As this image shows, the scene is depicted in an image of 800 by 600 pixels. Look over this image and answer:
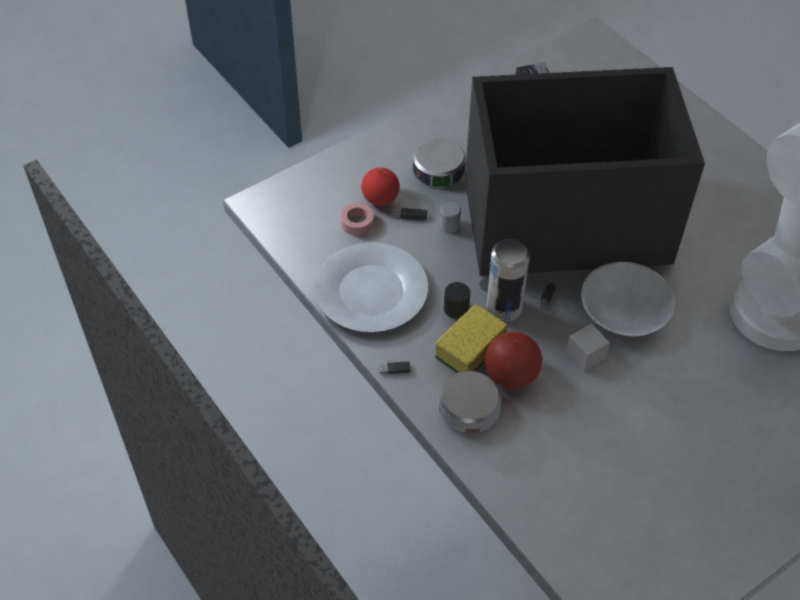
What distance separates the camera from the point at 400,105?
10.513 ft

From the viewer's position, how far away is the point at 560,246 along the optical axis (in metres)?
1.699

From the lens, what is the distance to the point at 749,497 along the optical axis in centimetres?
151.3

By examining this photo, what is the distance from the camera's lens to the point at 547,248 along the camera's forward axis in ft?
5.578

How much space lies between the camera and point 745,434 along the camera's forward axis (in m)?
1.572

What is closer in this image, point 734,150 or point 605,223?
point 605,223

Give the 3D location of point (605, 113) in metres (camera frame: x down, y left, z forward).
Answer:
(-0.285, -0.314, 1.750)

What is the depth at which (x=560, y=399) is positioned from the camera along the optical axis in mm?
1605

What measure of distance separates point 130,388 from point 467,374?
51.1 centimetres

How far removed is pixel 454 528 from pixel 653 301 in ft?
2.950

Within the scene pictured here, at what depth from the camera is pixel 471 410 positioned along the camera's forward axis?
1551 millimetres

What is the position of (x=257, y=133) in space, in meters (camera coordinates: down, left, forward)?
(-0.456, 0.390, 3.133)

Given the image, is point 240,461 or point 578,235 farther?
point 578,235

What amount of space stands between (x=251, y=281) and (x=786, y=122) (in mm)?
1545

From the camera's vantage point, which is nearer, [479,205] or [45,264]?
[479,205]

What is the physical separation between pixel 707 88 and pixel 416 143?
162.4 cm

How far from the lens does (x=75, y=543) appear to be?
2.390 meters
